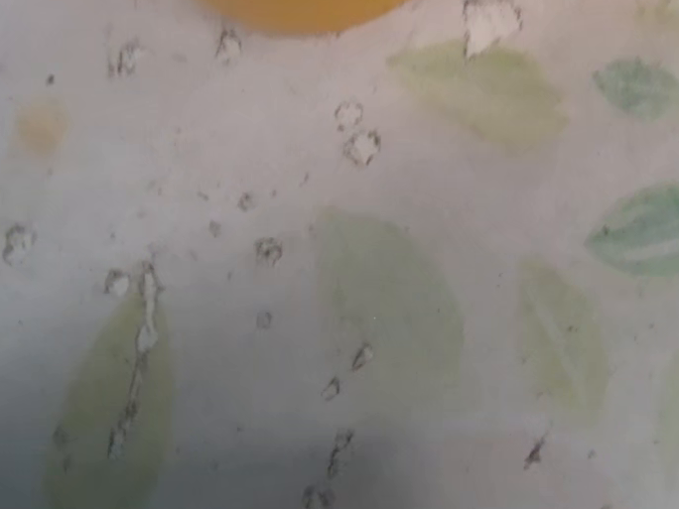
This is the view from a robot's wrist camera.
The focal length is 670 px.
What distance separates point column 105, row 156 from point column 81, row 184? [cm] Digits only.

0.8

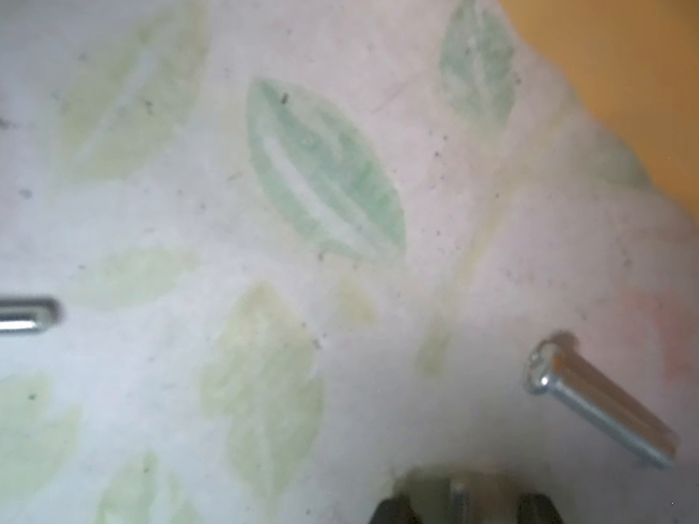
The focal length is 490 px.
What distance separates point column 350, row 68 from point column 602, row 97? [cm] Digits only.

4.6

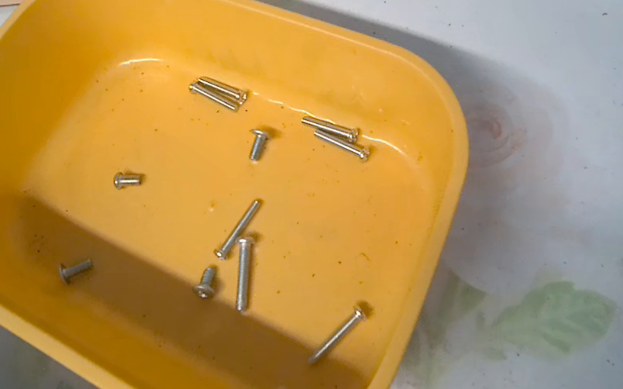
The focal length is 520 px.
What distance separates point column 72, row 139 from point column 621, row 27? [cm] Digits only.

33.5

